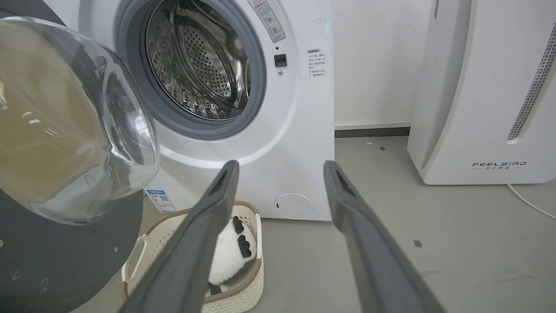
I'd like to know which is nearer the camera: the point at 367,296 or the white FEELBAIRD appliance at 478,87.

The point at 367,296

Is the separation between the point at 480,76 and the camera under 0.3 m?

No

Can you estimate how far the point at 381,188 is from the white FEELBAIRD appliance at 478,87?

0.390 m

